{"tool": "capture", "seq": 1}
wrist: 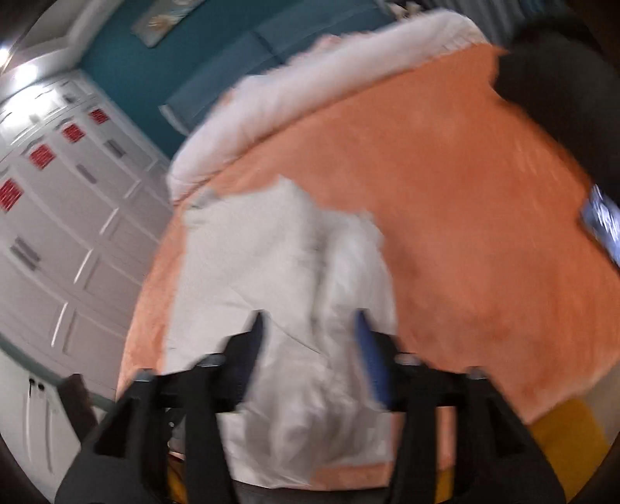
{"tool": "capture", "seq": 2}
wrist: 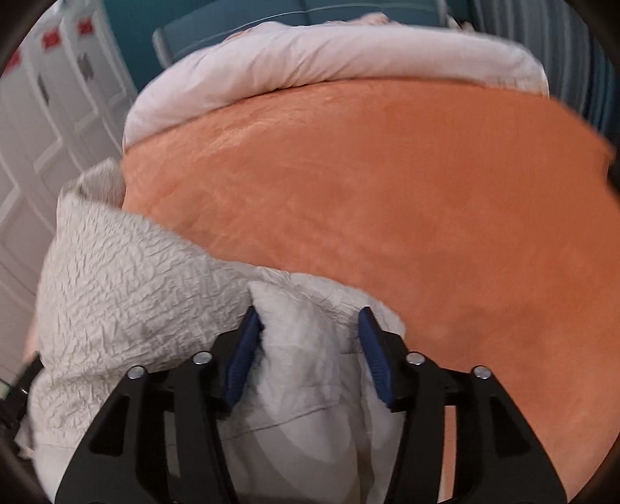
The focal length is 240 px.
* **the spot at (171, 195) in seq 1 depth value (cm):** 112.9
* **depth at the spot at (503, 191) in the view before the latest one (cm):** 22.7
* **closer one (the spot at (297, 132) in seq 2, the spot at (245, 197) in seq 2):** spot at (245, 197) in seq 2
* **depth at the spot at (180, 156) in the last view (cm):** 44.3
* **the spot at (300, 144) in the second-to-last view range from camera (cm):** 65.8
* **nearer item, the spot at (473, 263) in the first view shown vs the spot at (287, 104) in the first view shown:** spot at (473, 263) in the first view shown
